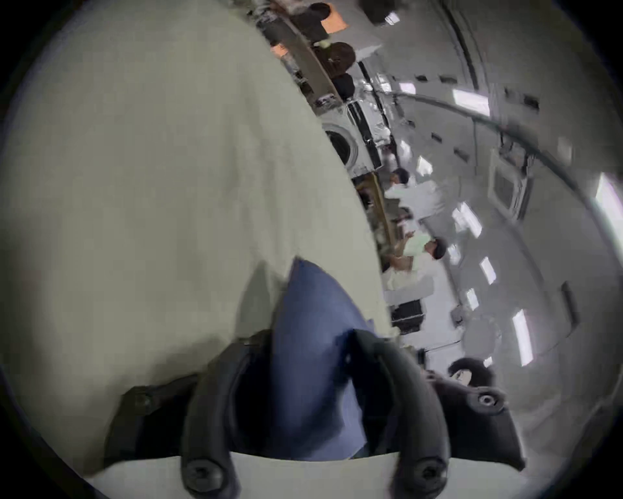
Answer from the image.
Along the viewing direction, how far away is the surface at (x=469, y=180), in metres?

4.90 metres

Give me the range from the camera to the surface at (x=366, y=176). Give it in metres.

1.46 metres

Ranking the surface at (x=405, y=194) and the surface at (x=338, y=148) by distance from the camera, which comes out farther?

The surface at (x=405, y=194)

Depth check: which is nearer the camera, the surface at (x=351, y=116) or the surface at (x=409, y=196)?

The surface at (x=351, y=116)

